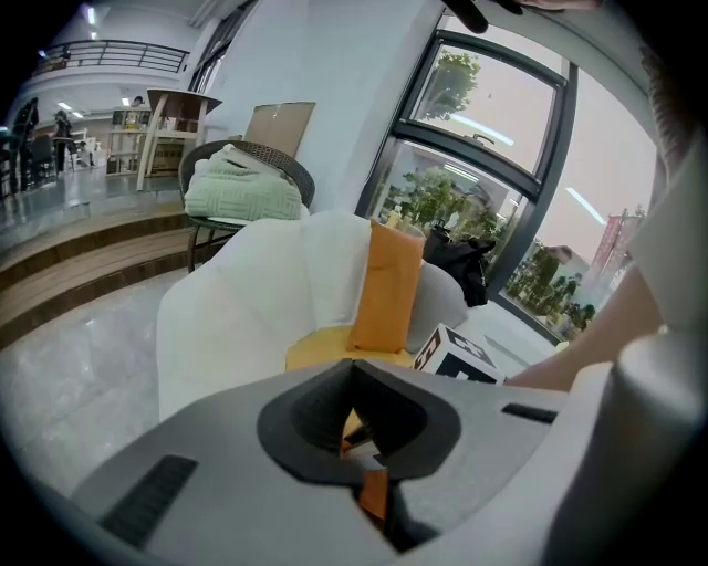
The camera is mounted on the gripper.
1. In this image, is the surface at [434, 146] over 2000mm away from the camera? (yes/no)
no
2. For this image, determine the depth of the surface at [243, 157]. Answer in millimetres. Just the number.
458
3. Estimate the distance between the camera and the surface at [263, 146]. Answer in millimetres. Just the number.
644
